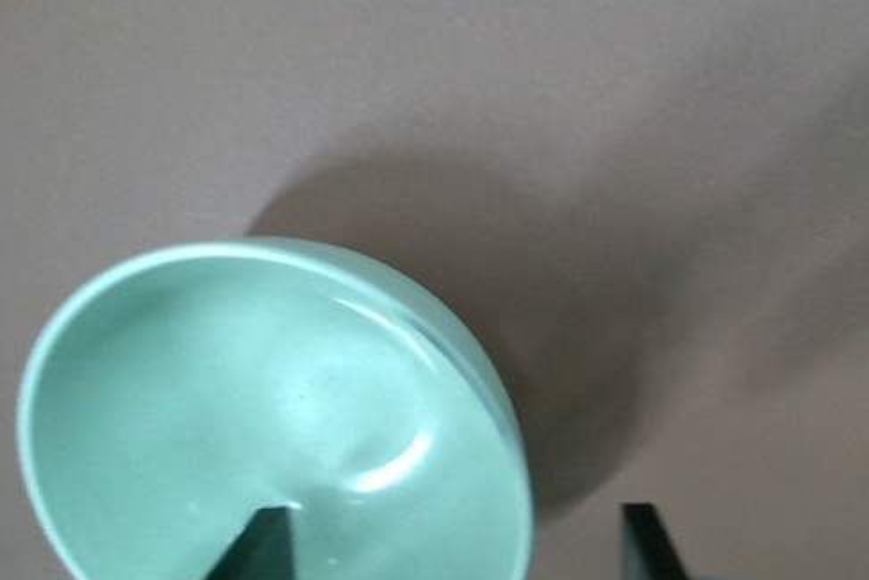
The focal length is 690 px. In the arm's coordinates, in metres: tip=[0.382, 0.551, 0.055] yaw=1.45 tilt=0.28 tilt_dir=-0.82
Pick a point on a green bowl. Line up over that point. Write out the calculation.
Green bowl: at (211, 384)
Spot straight below the gripper: (486, 444)
Gap right in the picture ≈ -0.083 m
Gap up in the picture ≈ 0.013 m
Picture right, in the arm's axes = (cos(yaw), sin(yaw)) = (cos(1.45), sin(1.45)) = (0.121, 0.993)
Picture up, in the arm's axes = (-sin(yaw), cos(yaw)) = (-0.993, 0.121)
Move = gap right · picture right + gap up · picture up = -0.083 · (0.121, 0.993) + 0.013 · (-0.993, 0.121) = (-0.023, -0.081) m
Target = tip + move = (0.382, 0.551) + (-0.023, -0.081) = (0.359, 0.470) m
Distance to move = √((-0.023)² + (-0.081)²) = 0.084 m
Already lined up (within 0.02 m)? 0.084 ≥ 0.02, so no
